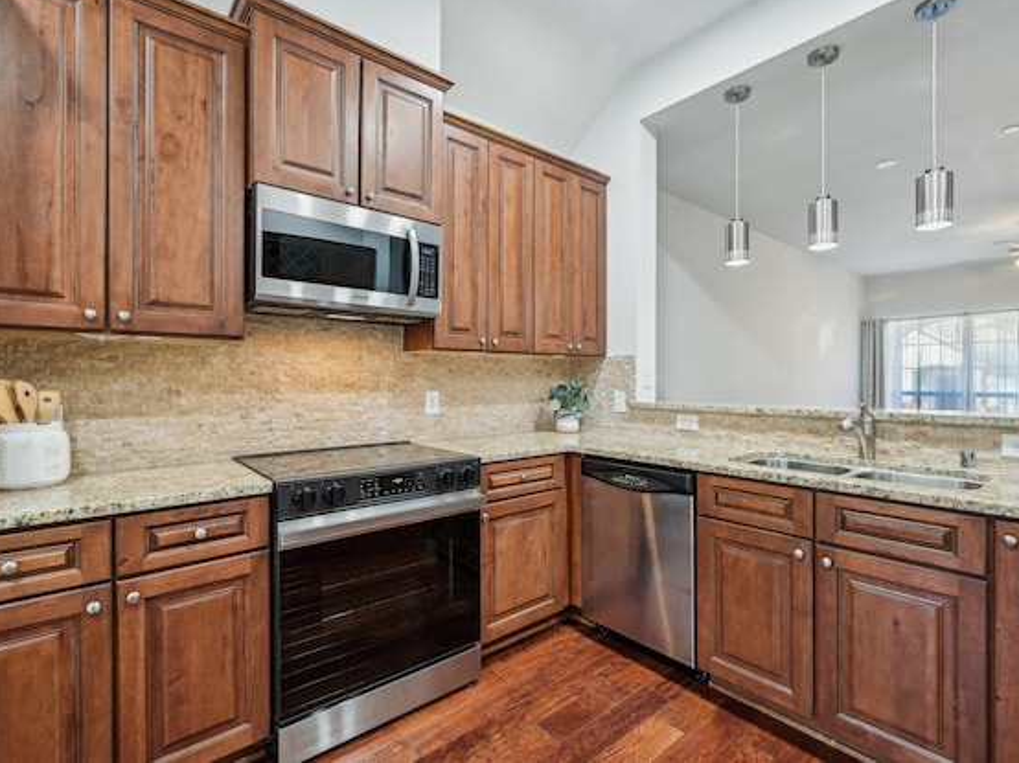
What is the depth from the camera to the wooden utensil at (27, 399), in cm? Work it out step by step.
Opposite edges: (23, 380), (31, 423)
True size across the line of sight ≈ 13.1 cm
Size in pixels = √((31 - 23)² + (423 - 380)²) = 44 px
Focal length ≈ 510 px
Distance = focal length · true size / size in pixels = 510 · 13.1 / 44 = 151.8 cm
